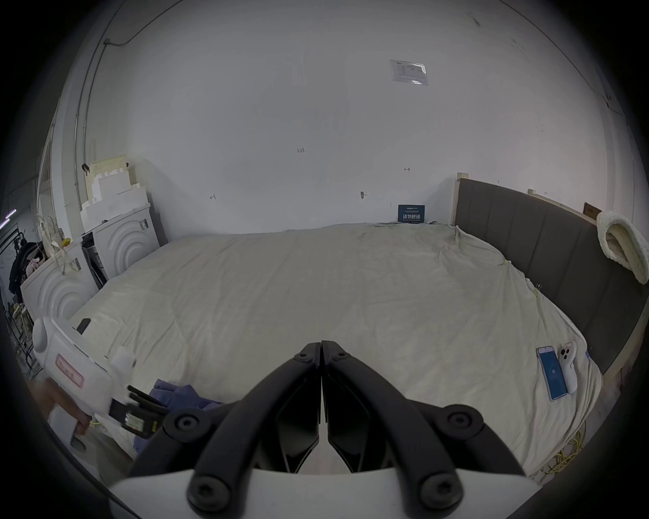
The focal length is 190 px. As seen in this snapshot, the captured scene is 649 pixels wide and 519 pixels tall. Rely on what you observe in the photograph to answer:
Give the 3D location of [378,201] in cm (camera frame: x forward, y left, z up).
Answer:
(108.8, -32.1, 34.8)

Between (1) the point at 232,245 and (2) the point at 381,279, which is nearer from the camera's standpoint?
(2) the point at 381,279

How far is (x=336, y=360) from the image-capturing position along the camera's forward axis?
0.269 ft

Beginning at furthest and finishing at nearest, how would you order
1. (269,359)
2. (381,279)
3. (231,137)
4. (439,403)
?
(231,137) > (381,279) > (269,359) > (439,403)

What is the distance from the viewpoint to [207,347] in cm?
37.4

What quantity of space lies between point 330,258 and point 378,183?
606mm

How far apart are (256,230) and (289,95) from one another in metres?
0.883

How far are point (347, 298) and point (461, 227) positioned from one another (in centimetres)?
85.2

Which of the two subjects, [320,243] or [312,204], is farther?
[312,204]

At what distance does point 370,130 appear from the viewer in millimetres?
901

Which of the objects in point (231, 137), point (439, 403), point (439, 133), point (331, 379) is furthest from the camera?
point (231, 137)

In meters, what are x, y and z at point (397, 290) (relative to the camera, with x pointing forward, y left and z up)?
(0.527, -0.208, -0.087)

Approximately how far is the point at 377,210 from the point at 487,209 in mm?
632

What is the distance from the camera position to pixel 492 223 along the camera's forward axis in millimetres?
630

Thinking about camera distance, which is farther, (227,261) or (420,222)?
(420,222)

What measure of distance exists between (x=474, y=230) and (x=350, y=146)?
0.807 m

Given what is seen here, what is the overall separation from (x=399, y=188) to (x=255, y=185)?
2.878 ft

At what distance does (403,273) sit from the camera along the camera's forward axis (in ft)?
1.953

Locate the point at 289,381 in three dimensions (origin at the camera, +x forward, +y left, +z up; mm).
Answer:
(66, 14, -48)

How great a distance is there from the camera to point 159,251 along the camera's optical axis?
3.210 feet

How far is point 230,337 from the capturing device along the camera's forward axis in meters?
0.408

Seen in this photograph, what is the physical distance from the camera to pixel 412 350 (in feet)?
1.139

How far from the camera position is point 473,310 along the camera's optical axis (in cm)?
39.9
